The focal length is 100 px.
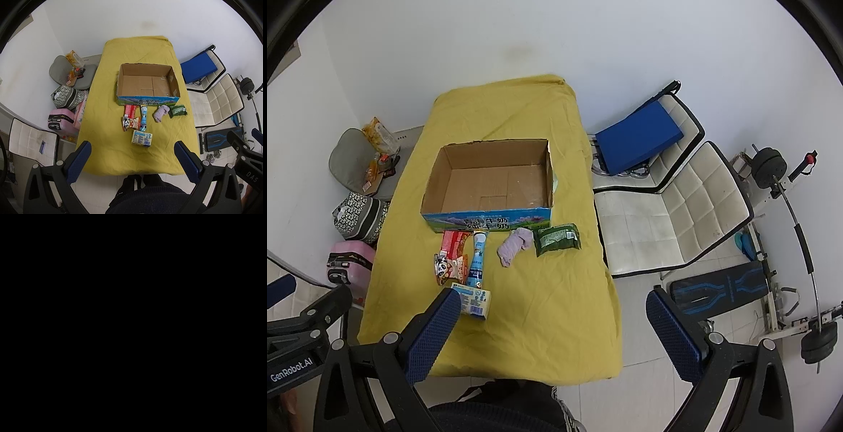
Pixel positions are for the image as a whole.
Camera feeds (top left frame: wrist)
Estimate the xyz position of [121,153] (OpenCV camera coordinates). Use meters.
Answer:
(-0.043, 0.181, 0.384)

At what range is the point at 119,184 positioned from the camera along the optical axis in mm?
887

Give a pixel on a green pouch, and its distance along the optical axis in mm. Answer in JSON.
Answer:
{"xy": [178, 111], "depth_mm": 430}

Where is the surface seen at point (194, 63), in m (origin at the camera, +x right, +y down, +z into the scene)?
(0.690, -0.504, 0.880)

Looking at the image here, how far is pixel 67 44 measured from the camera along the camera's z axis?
2.409ft

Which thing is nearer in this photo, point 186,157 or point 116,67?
point 186,157

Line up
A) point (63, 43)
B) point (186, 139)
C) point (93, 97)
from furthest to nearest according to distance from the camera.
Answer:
point (63, 43)
point (93, 97)
point (186, 139)

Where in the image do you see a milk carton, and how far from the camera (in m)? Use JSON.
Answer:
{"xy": [142, 139], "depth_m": 0.393}

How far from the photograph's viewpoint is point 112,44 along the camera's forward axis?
72.5 centimetres

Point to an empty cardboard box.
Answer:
(148, 83)

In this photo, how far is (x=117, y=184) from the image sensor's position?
884 millimetres

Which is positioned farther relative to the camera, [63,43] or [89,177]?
[89,177]

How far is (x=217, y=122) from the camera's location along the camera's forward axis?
733 millimetres

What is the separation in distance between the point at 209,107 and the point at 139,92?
2.646 ft

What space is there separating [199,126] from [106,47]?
41.16 inches

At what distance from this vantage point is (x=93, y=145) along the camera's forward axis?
0.407 meters

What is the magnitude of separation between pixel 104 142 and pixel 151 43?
0.790 meters

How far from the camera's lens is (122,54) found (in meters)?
0.662

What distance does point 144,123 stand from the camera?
0.431 m

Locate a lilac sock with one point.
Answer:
(161, 112)

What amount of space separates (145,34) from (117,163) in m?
0.980
